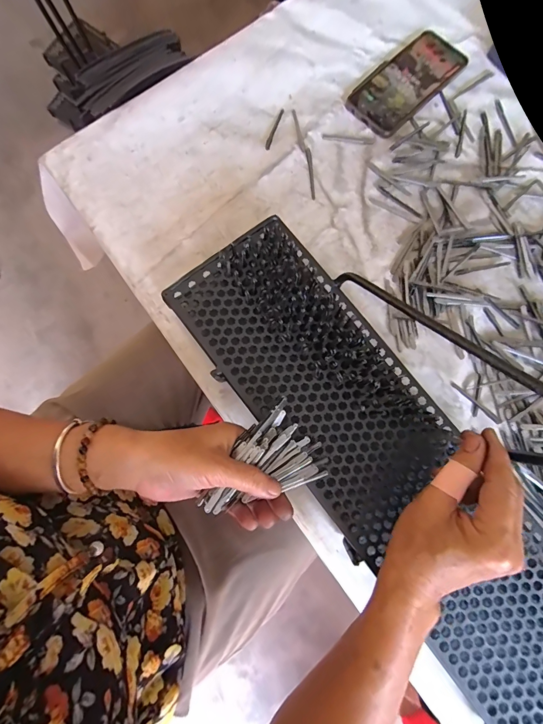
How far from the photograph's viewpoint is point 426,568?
238 mm

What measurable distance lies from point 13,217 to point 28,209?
67 millimetres

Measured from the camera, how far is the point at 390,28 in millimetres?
483

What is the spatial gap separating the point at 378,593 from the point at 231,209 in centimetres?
41.5

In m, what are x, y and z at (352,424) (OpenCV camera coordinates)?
(0.076, 0.058, 0.322)

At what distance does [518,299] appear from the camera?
0.413 meters

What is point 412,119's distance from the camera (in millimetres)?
452

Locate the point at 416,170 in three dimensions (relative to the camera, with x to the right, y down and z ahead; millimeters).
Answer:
(187, -246, 444)

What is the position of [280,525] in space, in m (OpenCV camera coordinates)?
(0.011, 0.199, 0.419)

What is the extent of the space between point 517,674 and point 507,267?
434mm

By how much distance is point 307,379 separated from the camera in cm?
32.9

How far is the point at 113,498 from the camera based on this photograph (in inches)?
14.34

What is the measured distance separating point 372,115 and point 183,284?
1.140ft

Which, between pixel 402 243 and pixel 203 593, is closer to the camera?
pixel 203 593

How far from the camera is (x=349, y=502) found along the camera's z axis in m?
0.311

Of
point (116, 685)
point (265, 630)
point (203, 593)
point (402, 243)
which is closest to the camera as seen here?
point (116, 685)

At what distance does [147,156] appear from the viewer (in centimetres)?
43.5

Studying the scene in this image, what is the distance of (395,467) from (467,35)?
1.979ft

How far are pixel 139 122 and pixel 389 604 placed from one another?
22.66 inches

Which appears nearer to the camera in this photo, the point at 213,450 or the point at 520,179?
the point at 213,450

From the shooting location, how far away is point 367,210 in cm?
43.1

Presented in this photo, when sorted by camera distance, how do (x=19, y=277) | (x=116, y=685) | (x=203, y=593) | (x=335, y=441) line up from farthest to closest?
(x=19, y=277) → (x=203, y=593) → (x=335, y=441) → (x=116, y=685)
